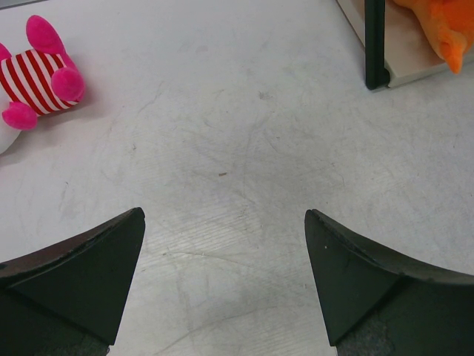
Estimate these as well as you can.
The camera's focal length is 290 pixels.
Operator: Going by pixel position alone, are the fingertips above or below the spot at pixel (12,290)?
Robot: The fingertips appear above the spot at pixel (12,290) in the photo.
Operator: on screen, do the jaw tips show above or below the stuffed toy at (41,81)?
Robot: The jaw tips appear below the stuffed toy at (41,81) in the picture.
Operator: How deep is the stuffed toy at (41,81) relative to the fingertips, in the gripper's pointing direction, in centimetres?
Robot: 22.3cm or so.
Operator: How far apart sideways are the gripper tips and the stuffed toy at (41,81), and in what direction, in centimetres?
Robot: 22.9cm to the left to line up with the stuffed toy at (41,81).
